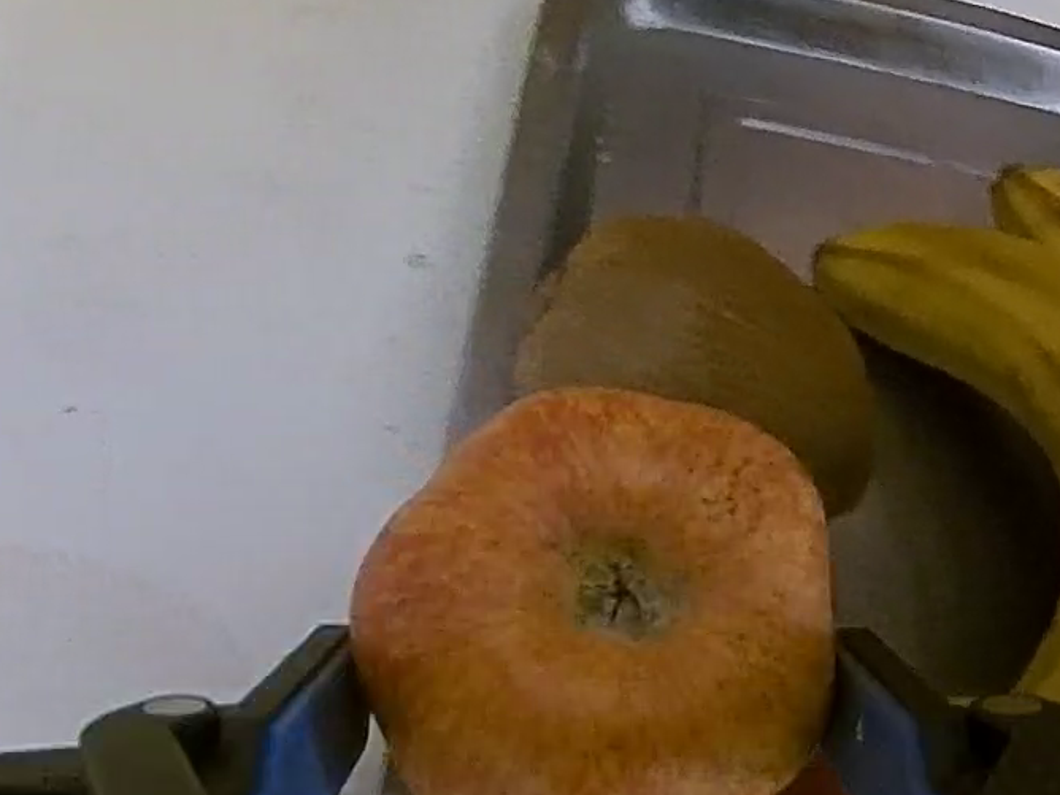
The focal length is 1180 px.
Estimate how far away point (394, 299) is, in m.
0.24
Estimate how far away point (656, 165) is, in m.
0.28
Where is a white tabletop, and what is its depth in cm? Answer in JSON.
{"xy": [32, 157], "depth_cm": 24.4}
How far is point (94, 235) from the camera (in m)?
0.24
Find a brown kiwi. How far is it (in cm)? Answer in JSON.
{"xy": [683, 316], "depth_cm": 19.9}
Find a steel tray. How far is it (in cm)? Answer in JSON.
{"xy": [810, 30], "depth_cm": 31.6}
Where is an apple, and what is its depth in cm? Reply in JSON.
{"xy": [595, 641], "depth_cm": 12.5}
